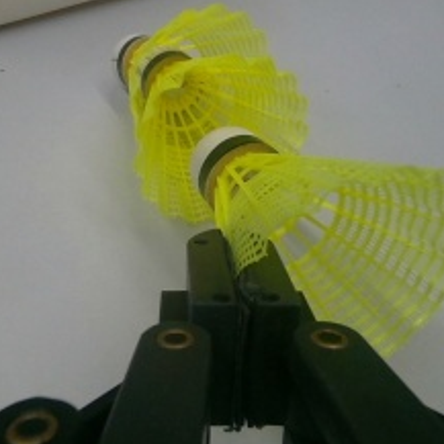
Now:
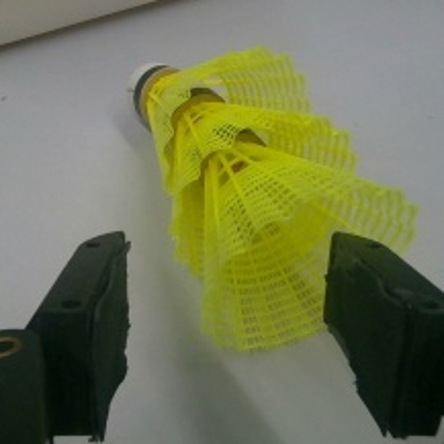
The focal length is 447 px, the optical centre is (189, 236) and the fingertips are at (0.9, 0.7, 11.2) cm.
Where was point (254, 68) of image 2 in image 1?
[219, 28]
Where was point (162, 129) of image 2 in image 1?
[138, 91]
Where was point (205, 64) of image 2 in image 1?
[172, 26]
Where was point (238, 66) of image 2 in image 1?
[204, 27]
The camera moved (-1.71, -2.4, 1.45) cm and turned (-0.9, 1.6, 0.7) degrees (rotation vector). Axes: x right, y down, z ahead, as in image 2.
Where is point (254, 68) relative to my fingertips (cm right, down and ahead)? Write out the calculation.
Match in image 1: (219, 28)
Lens distortion: small
With the camera's turn undone = (219, 28) rotated by (0.9, -1.6, -0.7) degrees = (204, 19)
Shift in x = 204 - 254 = -50 px
Pixels from centre = 204 - 189 = 15 px
Depth = (focal length * move right - pixels from centre * move ahead) / shift = (447 * (-1.71) - 15 * 1.45) / (-50) = (-764.37 - 21.75) / (-50) = -786.12 / (-50) = 15.7 cm
Right of the camera = (x - centre x) * depth / focal length = (254 - 189) * 15.7 / 447 = 2.3 cm
Down from the camera = (y - centre y) * depth / focal length = (68 - 236) * 15.7 / 447 = -5.9 cm
From the fingertips = (right, down, depth) - fingertips = (2.3, -5.9, 15.7) - (0.9, 0.7, 11.2) = (1.4, -6.6, 4.5) cm
Is that point where the fingertips would close? no
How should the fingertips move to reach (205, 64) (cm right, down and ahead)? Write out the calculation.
Match in image 1: (172, 26)
Lens distortion: small
With the camera's turn undone = (172, 26) rotated by (0.9, -1.6, -0.7) degrees = (157, 17)
Shift in x = 157 - 205 = -48 px
Pixels from centre = 157 - 189 = -32 px
Depth = (focal length * move right - pixels from centre * move ahead) / shift = (447 * (-1.71) - (-32) * 1.45) / (-48) = (-764.37 - (-46.4)) / (-48) = -717.97 / (-48) = 15.0 cm
Right of the camera = (x - centre x) * depth / focal length = (205 - 189) * 15.0 / 447 = 0.5 cm
Down from the camera = (y - centre y) * depth / focal length = (64 - 236) * 15.0 / 447 = -5.8 cm
From the fingertips = (right, down, depth) - fingertips = (0.5, -5.8, 15.0) - (0.9, 0.7, 11.2) = (-0.4, -6.5, 3.8) cm
Is that point where the fingertips would close? no
